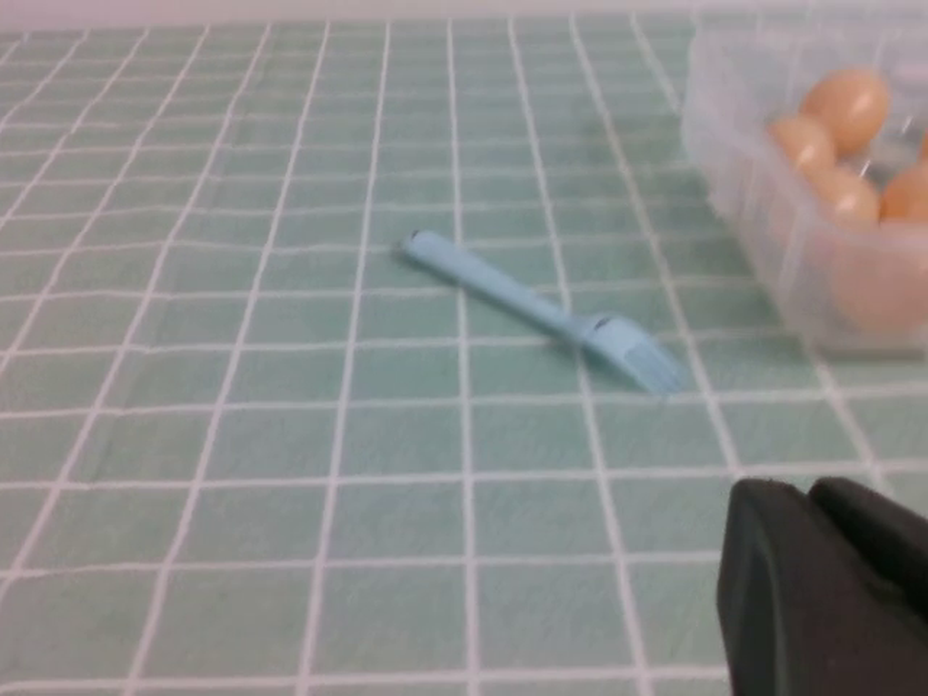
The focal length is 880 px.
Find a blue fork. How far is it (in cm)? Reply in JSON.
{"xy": [611, 337], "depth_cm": 34.3}
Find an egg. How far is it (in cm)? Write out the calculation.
Pixel: (848, 100)
Edges: (825, 76), (875, 133)
Size in the image = sqrt((875 - 825)**2 + (133 - 76)**2) = 76 px
Actual size ~ 3.9 cm
Depth = focal length * actual size / size in the image = 880 * 3.9 / 76 = 45.2 cm
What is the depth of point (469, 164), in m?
0.49
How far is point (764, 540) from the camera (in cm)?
9.7
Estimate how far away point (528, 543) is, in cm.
27.8
